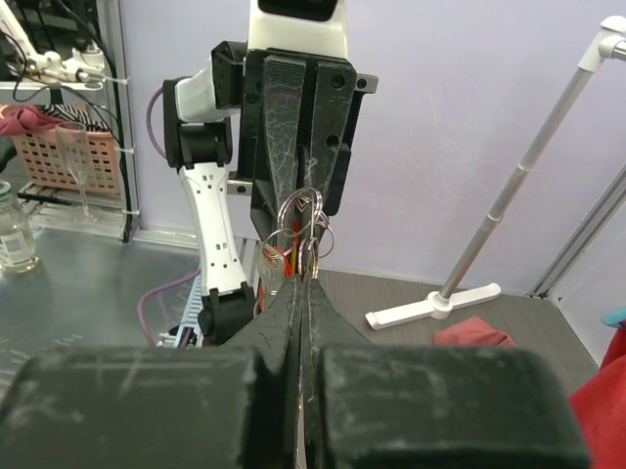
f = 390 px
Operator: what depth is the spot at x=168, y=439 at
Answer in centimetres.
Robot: 3.0
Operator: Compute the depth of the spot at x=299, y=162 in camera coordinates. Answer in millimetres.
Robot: 212
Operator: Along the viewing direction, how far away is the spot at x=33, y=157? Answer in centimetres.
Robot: 86.1
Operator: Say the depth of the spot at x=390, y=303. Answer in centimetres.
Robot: 82.5
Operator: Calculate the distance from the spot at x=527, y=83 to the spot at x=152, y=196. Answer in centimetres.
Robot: 76.8
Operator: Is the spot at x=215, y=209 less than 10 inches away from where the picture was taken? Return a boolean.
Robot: False
